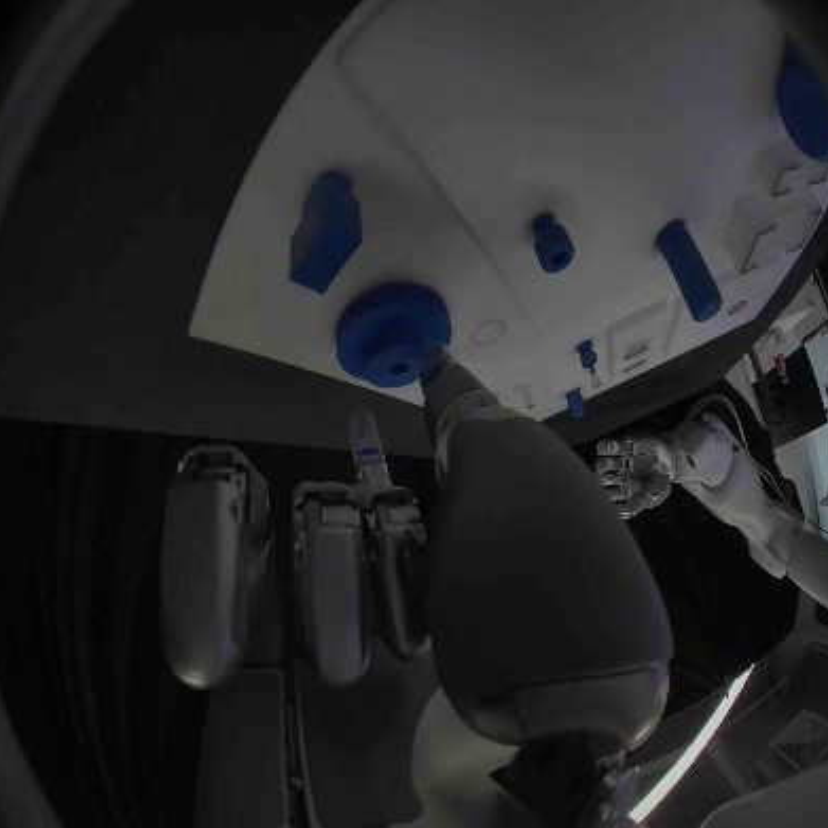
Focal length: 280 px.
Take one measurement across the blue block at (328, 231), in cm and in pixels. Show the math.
Real span ~ 3.3 cm
Endpoints: (308, 289), (348, 175)
Span in pixels = sqrt((348 - 308)**2 + (289 - 175)**2) = 121 px
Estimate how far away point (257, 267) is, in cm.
9.1
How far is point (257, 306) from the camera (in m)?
0.108
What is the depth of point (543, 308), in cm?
14.2
